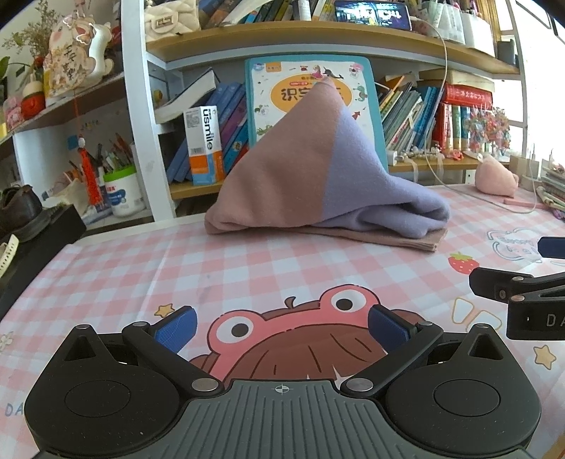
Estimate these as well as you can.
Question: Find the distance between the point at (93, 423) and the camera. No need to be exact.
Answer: 4 cm.

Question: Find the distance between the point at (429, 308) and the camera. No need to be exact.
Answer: 19 cm.

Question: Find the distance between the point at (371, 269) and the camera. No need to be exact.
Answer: 25 cm.

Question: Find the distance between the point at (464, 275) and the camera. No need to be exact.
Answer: 21 cm.

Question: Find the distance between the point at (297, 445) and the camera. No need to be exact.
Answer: 4 cm.

